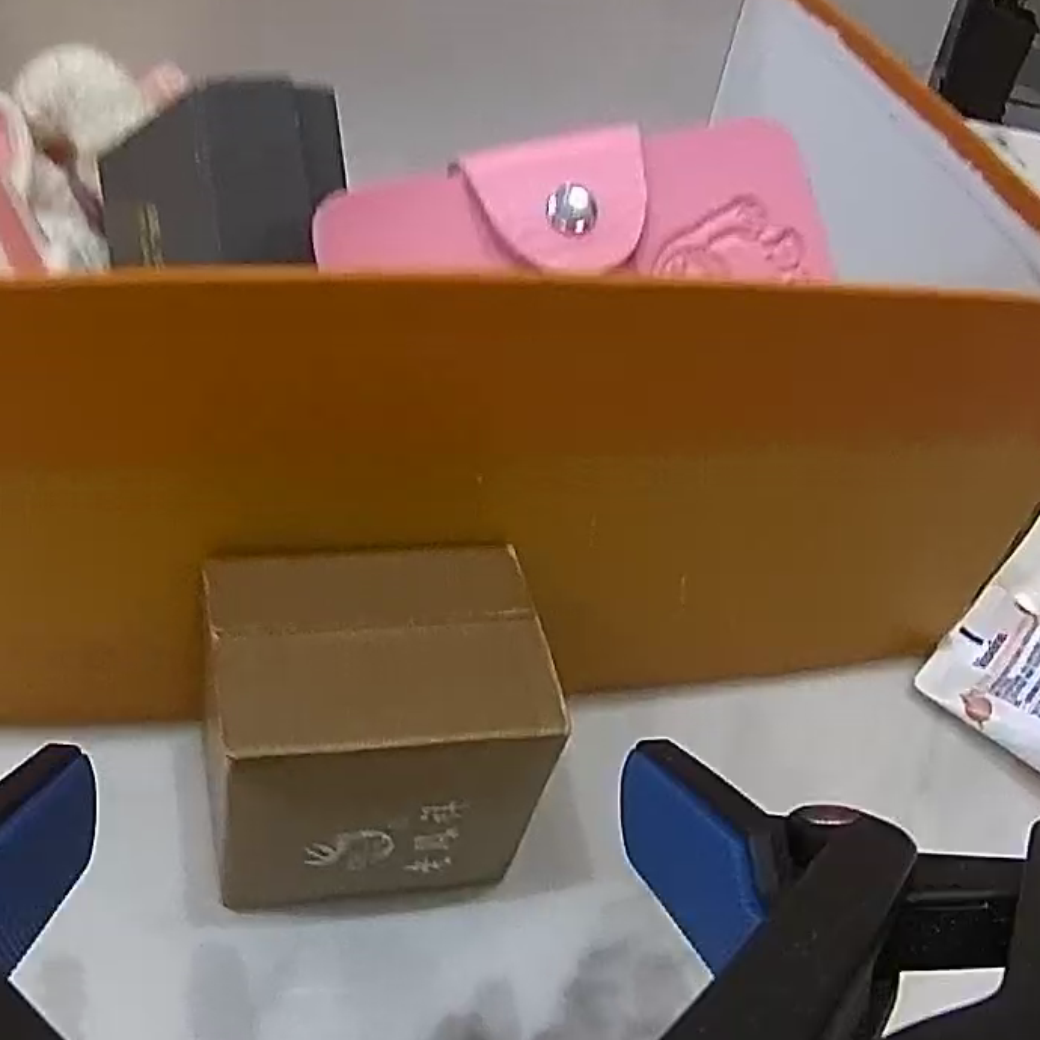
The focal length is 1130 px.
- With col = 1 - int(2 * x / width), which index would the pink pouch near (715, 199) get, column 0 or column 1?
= column 0
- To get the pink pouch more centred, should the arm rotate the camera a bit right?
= yes
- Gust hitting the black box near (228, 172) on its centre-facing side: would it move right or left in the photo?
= left
